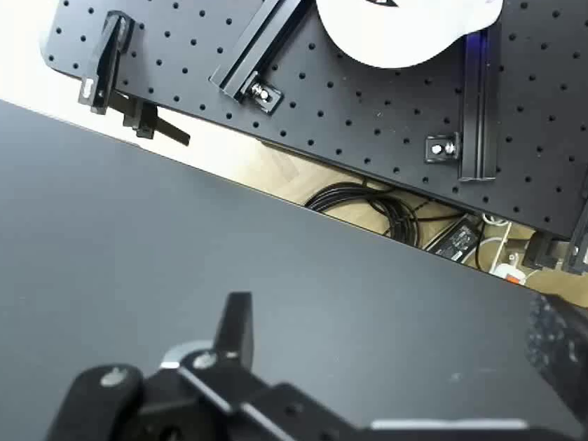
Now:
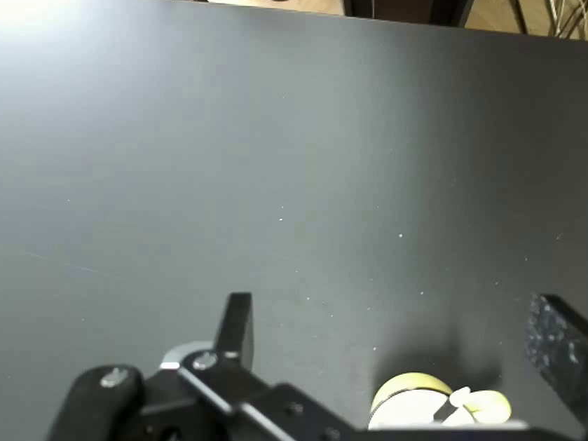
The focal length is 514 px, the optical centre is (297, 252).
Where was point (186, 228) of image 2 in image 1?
[118, 344]
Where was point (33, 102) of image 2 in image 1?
[3, 208]
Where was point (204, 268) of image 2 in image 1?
hidden
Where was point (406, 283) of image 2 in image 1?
hidden
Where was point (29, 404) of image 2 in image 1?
out of view
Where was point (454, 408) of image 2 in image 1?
out of view
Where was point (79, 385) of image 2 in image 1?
on the gripper
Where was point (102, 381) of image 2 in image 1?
on the gripper
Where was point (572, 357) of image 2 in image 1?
on the gripper
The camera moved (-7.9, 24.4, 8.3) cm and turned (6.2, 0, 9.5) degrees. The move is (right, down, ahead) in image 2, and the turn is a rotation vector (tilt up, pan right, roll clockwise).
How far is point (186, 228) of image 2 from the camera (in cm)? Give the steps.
Match in image 1: (118, 344)
Lens distortion: small
With the camera's turn undone = (118, 344) rotated by (-6.2, 0, -9.5) degrees = (136, 432)
Disparity in y = 432 - 228 = 204 px
Pixels from centre = 432 - 252 = 180 px
Depth = (focal length * move down - pixels from centre * move ahead) / disparity = (514 * 24.4 - 180 * 8.3) / 204 = (12541.6 - 1494) / 204 = 11047.6 / 204 = 54.2 cm
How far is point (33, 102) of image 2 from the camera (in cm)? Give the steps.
Match in image 1: (3, 208)
Lens distortion: small
With the camera's turn undone = (3, 208) rotated by (-6.2, 0, -9.5) degrees = (4, 313)
Disparity in y = 313 - 102 = 211 px
Pixels from centre = 313 - 252 = 61 px
Depth = (focal length * move down - pixels from centre * move ahead) / disparity = (514 * 24.4 - 61 * 8.3) / 211 = (12541.6 - 506.3) / 211 = 12035.3 / 211 = 57.0 cm
